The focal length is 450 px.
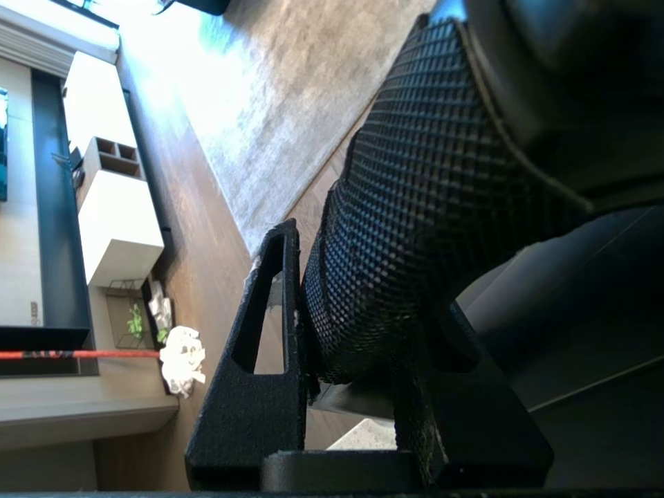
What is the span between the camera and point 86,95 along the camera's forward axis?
11.299ft

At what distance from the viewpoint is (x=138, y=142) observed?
354.5 centimetres

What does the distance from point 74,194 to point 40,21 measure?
1.77 metres

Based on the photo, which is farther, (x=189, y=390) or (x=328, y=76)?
(x=189, y=390)

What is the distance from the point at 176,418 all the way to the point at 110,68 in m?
3.26

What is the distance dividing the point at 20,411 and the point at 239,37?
2276mm

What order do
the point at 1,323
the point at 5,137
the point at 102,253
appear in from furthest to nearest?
the point at 5,137 → the point at 102,253 → the point at 1,323

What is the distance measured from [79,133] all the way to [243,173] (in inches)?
73.01

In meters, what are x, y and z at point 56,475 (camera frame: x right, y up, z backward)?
(-1.422, -1.171, -2.168)

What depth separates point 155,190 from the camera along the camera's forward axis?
3.14 m

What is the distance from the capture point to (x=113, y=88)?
147.12 inches

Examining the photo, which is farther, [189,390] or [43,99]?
[43,99]

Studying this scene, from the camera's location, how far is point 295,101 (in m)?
2.12

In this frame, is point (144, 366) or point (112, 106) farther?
point (112, 106)

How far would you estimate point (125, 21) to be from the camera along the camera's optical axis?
14.149 ft

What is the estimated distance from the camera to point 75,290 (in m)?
2.56

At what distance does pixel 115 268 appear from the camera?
259.0 cm

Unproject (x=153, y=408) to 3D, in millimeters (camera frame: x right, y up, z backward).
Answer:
(-960, -857, -2318)

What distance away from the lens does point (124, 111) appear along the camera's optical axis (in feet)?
11.70

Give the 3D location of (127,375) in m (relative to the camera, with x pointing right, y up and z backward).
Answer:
(-1.118, -0.693, -2.344)

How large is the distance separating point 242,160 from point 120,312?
1.21m

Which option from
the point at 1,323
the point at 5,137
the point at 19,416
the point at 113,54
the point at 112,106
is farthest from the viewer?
the point at 113,54

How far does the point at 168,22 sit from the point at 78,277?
214.6 cm
